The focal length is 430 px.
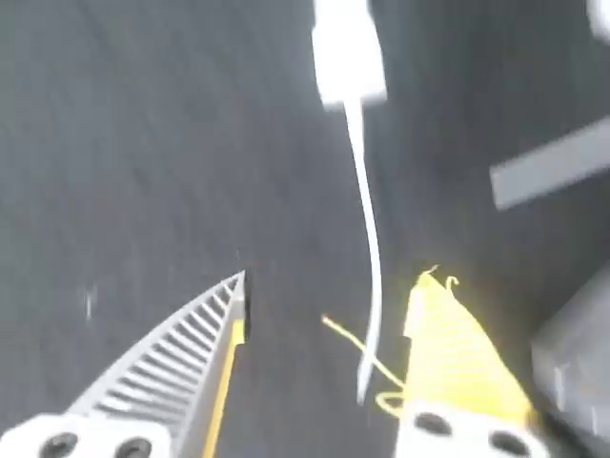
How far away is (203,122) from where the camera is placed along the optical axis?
0.552ft

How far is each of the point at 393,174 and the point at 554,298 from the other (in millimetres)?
77

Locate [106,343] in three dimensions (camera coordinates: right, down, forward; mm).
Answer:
(-86, 56, 200)

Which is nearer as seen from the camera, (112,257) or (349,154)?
(349,154)

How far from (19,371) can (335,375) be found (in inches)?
6.11

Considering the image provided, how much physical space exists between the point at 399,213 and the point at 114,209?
0.117 m

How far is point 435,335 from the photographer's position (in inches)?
4.01

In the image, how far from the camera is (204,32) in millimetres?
161

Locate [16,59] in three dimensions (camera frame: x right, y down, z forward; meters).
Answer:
(-0.112, -0.066, 0.175)

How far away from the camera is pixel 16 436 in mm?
67

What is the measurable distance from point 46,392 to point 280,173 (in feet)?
0.530

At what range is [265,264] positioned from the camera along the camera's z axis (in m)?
0.178

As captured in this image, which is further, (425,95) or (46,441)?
(425,95)

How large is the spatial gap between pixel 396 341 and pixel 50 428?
0.444ft

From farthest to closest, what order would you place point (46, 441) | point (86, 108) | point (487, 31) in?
point (86, 108) > point (487, 31) > point (46, 441)

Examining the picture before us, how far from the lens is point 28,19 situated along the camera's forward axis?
0.170 m

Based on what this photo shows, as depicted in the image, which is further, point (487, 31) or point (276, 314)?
point (276, 314)

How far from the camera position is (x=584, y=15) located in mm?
143

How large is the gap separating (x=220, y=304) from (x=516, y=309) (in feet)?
0.392

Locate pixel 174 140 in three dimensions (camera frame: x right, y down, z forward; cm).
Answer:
(-4.7, -3.2, 17.1)

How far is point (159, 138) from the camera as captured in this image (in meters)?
0.172

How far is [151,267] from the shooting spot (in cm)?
18.6

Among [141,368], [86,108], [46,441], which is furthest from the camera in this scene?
[86,108]
